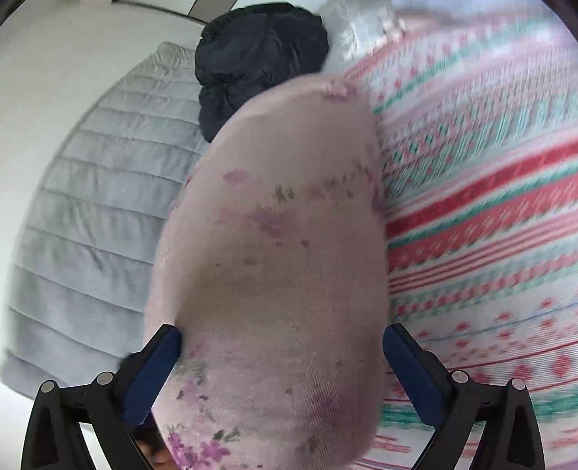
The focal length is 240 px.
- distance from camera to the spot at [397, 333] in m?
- I'd say 0.096m.
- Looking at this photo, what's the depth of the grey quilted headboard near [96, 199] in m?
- Close to 0.605m.
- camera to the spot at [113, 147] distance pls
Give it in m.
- Roughly 0.679m from the viewpoint.
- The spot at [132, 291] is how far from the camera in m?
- 0.577m or so.
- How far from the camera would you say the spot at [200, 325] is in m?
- Maybe 0.102m.
